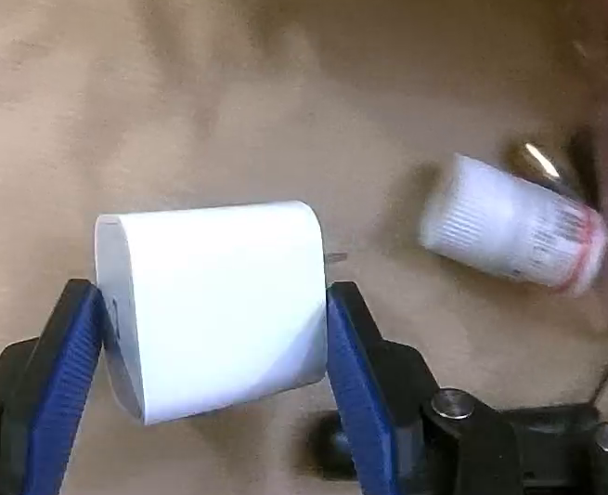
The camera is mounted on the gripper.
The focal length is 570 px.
The point at (375,192) lies at roughly 0.155 metres from the camera.
The scene depth at the point at (233,343) is 0.106 metres.
The point at (358,32) sits 0.151 metres from the camera.
The estimated depth of the point at (4,67) from the camera is 0.139 metres.
The difference in camera distance, the point at (285,421) minus the point at (336,341), is 0.046 metres.
From the lens, the point at (589,197) is about 0.163 metres away.
